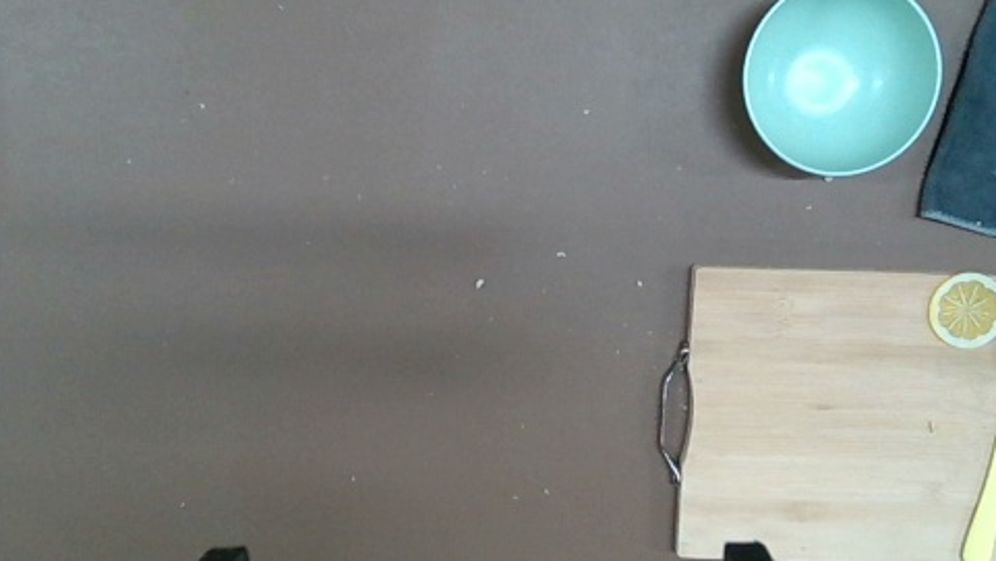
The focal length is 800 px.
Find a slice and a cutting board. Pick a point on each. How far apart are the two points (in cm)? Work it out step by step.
Slice: pixel (968, 305), depth ≈ 59.8 cm
Cutting board: pixel (839, 437), depth ≈ 62.0 cm
Gap in the image plane ≈ 13.7 cm
Depth gap = 62.0 - 59.8 = 2.2 cm
Straight-line distance = √(gap in the image plane² + depth gap²) = √(13.7² + 2.2²) = 13.9 cm
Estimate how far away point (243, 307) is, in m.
0.625
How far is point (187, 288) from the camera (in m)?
0.623
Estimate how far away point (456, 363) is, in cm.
62.9
